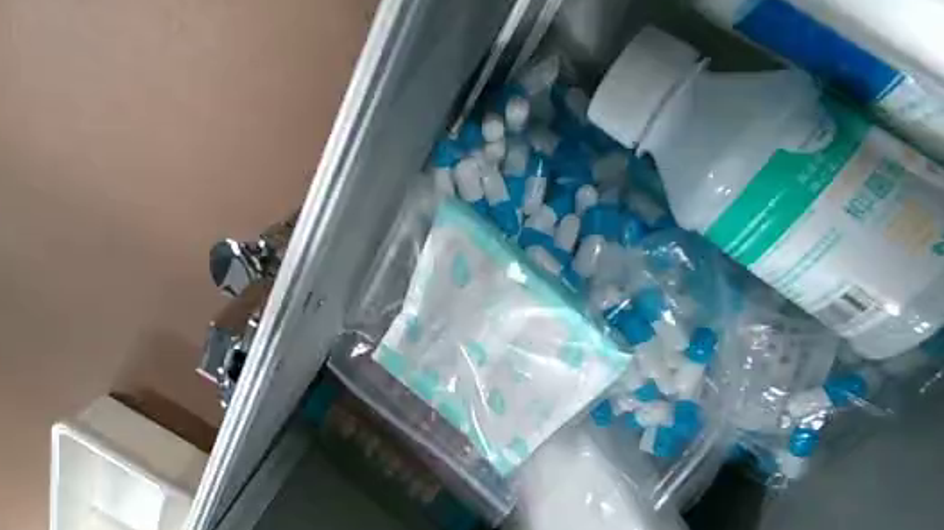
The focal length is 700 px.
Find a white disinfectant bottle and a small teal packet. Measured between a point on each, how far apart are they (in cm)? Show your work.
White disinfectant bottle: pixel (776, 181), depth ≈ 16.0 cm
Small teal packet: pixel (497, 333), depth ≈ 20.1 cm
Gap in the image plane ≈ 7.0 cm
Depth gap = 20.1 − 16.0 = 4.1 cm
Total distance = √(gap in the image plane² + depth gap²) = √(7.0² + 4.1²) = 8.1 cm
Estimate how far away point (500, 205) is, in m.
0.200
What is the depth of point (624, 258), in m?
0.195
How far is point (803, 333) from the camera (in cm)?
19.3
